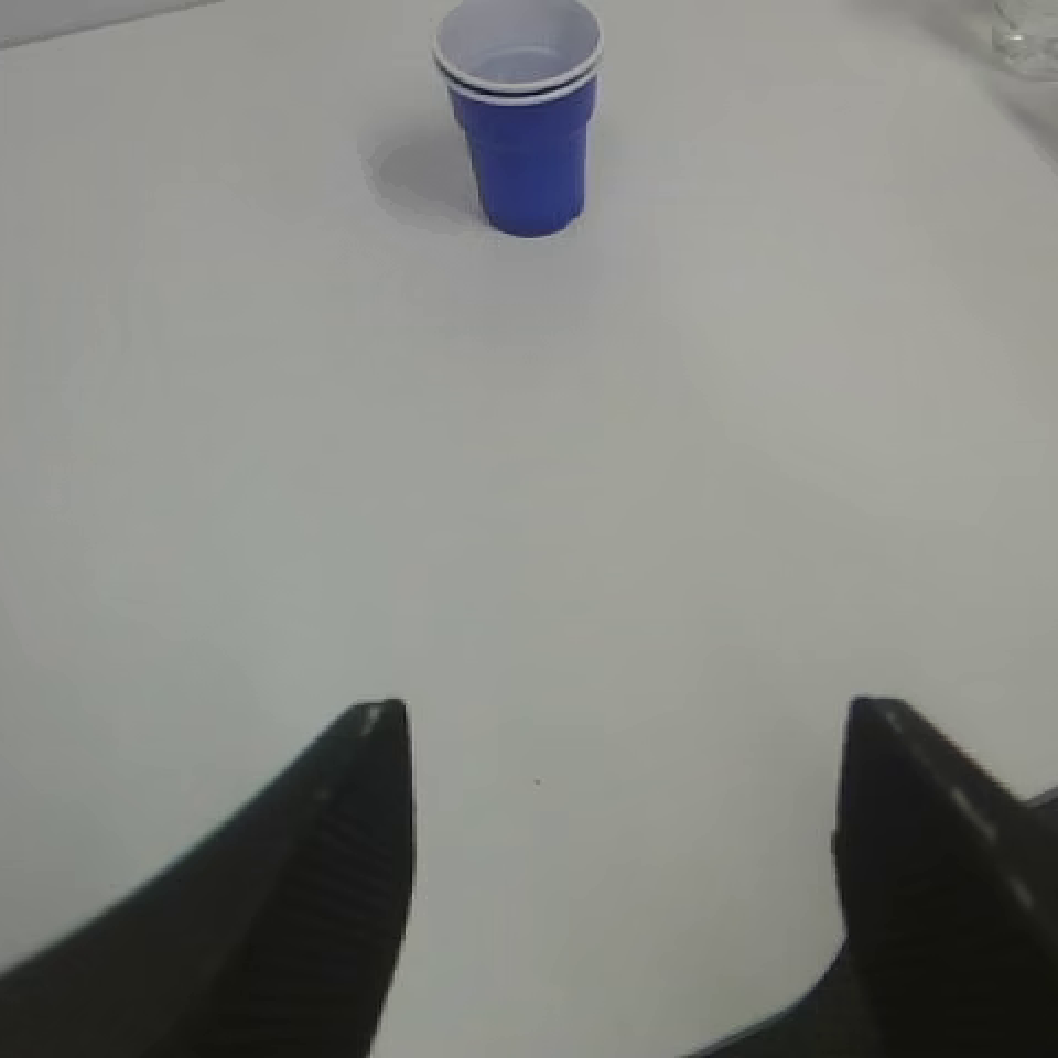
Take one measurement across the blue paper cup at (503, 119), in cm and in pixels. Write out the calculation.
True span ~ 5.6 cm
Endpoints: (457, 119), (589, 119)
Apparent span = 589 - 457 = 132 px
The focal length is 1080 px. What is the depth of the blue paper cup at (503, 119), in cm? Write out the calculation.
Depth = focal length * true span / apparent span = 1080 * 5.6 / 132 = 45.8 cm
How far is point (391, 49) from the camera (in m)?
0.600
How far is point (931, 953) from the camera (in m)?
0.095
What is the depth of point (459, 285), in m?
0.495
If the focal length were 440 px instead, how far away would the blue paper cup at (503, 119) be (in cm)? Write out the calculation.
Depth = focal length * true span / apparent span = 440 * 5.6 / 132 = 18.7 cm
